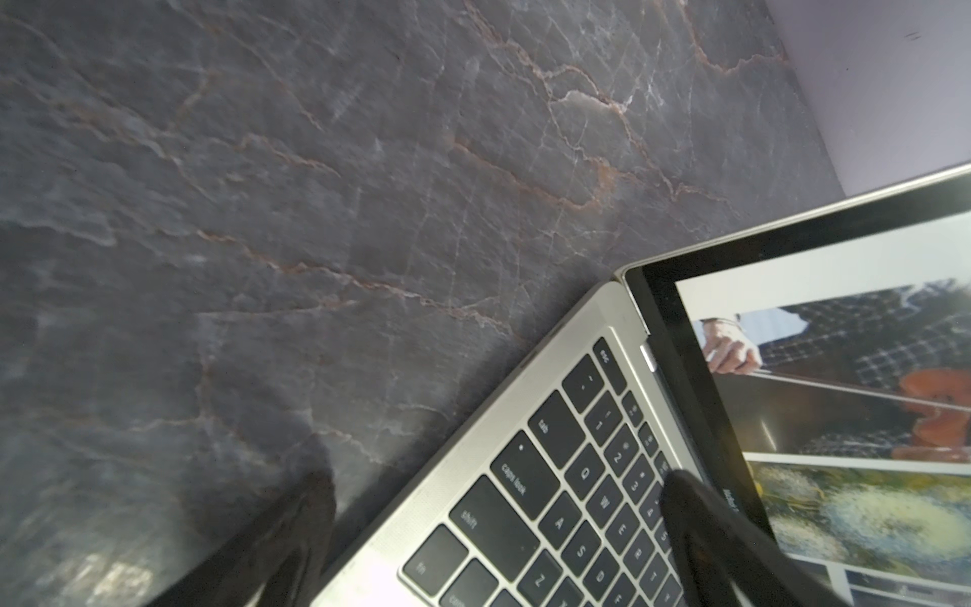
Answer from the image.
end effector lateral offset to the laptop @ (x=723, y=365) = Right: 9.5cm
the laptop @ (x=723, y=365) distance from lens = 13.9cm
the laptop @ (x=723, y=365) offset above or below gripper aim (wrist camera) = Up: 0.3cm
